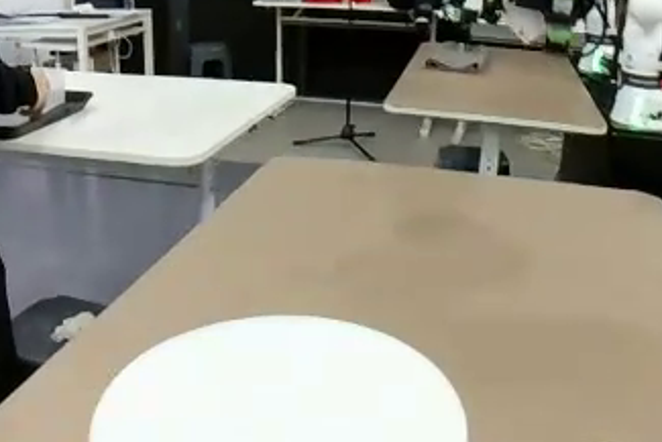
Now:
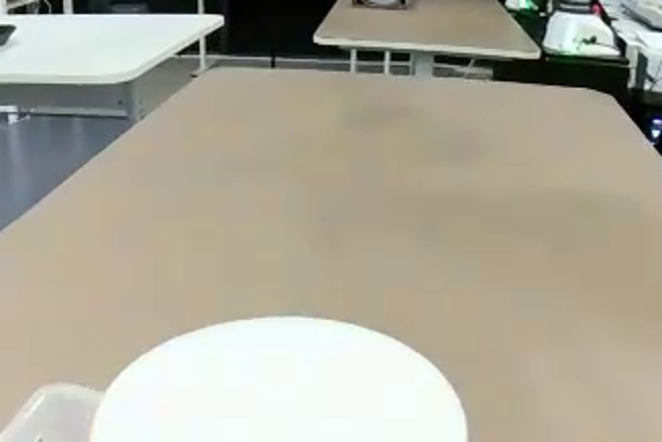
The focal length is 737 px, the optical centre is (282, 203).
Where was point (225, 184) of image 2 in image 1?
[281, 301]
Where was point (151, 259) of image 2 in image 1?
hidden
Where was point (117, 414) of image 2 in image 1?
on the gripper
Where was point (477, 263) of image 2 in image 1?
[502, 404]
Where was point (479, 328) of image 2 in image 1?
out of view
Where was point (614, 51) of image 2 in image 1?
out of view
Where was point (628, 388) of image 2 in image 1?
out of view
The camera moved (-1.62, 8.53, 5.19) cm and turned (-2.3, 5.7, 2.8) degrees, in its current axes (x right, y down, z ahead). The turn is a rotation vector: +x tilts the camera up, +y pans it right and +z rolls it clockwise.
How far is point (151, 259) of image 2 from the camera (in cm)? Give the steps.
In image 1: hidden, so can't triangulate
Estimated depth ≈ 51.9 cm
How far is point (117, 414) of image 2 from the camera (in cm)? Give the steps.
In image 1: it moves with the camera, so can't triangulate
Estimated depth ≈ 10.0 cm
